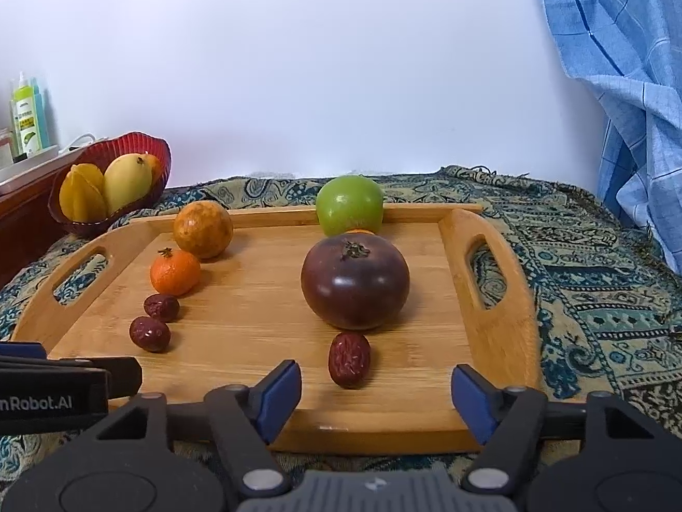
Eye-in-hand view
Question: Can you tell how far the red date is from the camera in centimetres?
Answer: 19.3 centimeters.

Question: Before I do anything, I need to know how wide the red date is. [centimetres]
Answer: 2.2 centimeters.

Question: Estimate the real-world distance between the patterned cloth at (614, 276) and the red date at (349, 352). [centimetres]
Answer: 25.2 centimeters.

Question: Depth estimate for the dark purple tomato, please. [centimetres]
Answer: 21.3 centimeters.

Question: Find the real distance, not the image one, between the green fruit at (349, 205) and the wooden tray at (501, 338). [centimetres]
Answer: 16.3 centimeters.

